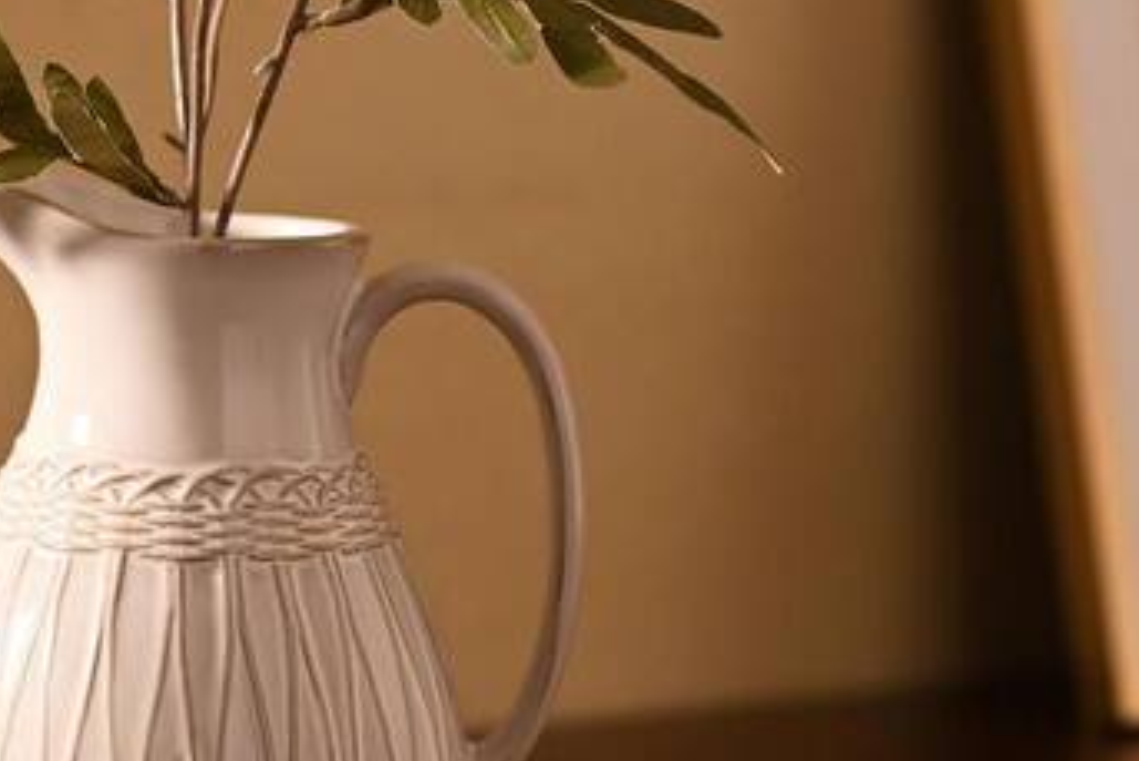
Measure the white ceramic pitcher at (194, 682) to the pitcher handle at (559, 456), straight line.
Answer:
14 cm.
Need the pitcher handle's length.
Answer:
13 cm.
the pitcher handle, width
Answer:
6 cm.
